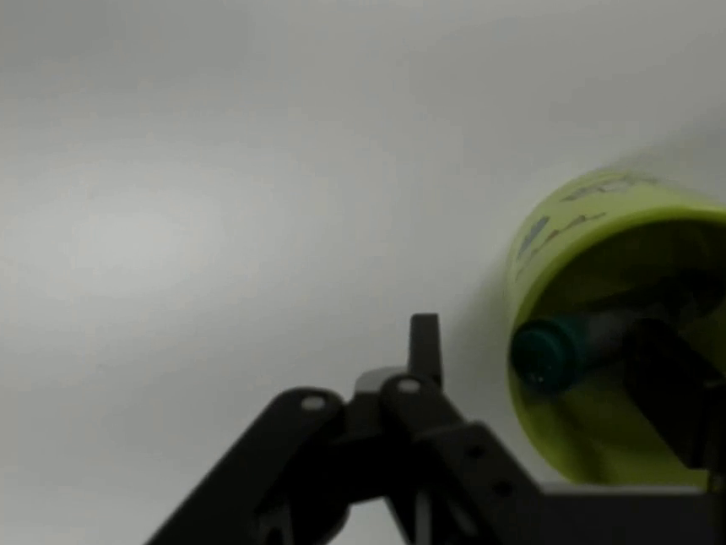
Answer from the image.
Guess how far the surface at (71, 8) is from the lens.
[a] 25.2 centimetres
[b] 16.6 centimetres
[a]
Is it the surface at (495, 290) or the surface at (62, 350) that's closer to the camera?
[a] the surface at (62, 350)
[b] the surface at (495, 290)
[b]
The surface at (553, 40) further away than the surface at (424, 517)?
[a] Yes
[b] No
[a]
Estimate the distance between the camera and the surface at (642, 525).
[a] 4.2 centimetres
[b] 8.5 centimetres
[b]
Depth to the surface at (203, 364), please.
[a] 57.6 centimetres
[b] 28.4 centimetres
[c] 14.0 centimetres
[b]
The surface at (553, 40) to the surface at (71, 8), how far?
[a] 18.4 centimetres
[b] 8.5 centimetres
[c] 12.5 centimetres
[d] 27.1 centimetres
[a]
